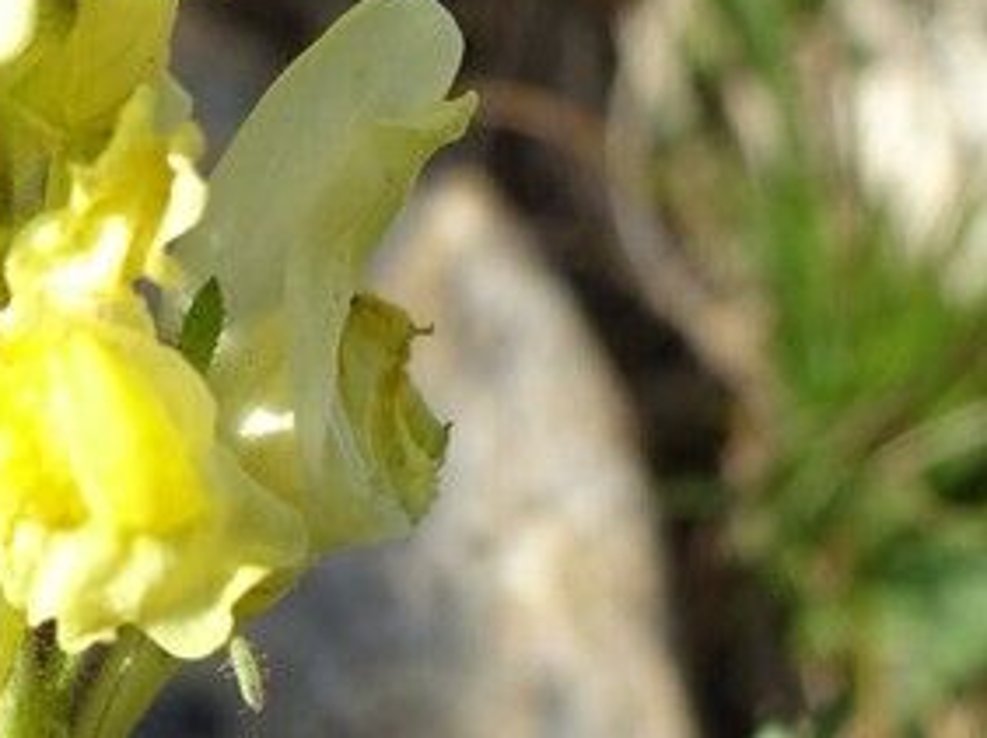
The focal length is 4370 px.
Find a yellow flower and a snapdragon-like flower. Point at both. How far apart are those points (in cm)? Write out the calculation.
Yellow flower: at (106, 421), depth ≈ 14.5 cm
Snapdragon-like flower: at (313, 274), depth ≈ 15.8 cm
Offset across the image ≈ 0.9 cm
Depth offset = 15.8 - 14.5 = 1.3 cm
Distance = sqrt(offset across the image^2 + depth offset^2) = sqrt(0.9^2 + 1.3^2) = 1.6 cm
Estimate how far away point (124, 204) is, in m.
0.15
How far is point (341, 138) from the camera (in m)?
0.16
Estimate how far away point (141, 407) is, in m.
0.15
